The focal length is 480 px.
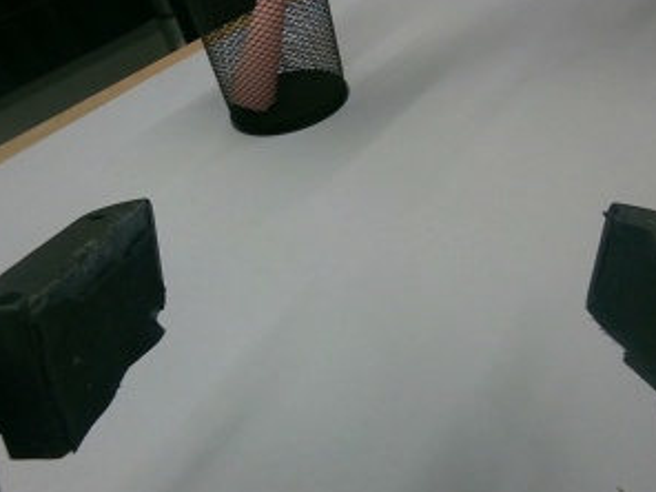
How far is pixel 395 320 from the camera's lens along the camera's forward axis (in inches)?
7.10

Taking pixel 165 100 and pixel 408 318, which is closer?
pixel 408 318

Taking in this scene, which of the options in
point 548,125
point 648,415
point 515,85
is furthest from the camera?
point 515,85

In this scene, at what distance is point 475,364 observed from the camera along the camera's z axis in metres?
0.16

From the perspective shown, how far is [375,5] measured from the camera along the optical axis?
466 millimetres

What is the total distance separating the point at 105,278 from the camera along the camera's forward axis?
3.12 inches

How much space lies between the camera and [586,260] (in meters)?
0.18

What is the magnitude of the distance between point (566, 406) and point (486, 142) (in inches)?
6.04

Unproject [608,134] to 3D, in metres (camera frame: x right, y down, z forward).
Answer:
(0.142, -0.057, 0.238)

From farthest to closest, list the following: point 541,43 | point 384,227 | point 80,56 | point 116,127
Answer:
point 80,56 → point 116,127 → point 541,43 → point 384,227

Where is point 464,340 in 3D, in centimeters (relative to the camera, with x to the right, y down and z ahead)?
(4.8, 3.3, 16.7)

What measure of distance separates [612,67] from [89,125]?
383 millimetres

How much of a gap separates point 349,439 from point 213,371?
0.197 feet

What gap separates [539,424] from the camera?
0.14m

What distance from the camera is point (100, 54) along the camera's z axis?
1.62 meters

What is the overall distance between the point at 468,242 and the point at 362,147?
101 mm

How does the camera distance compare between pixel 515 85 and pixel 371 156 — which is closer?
pixel 371 156

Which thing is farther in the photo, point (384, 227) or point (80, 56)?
point (80, 56)

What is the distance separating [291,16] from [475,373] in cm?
21.6

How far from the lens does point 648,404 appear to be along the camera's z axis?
0.450 feet

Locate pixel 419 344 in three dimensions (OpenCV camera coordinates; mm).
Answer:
(33, 35, 170)

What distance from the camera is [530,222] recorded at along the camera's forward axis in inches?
8.00
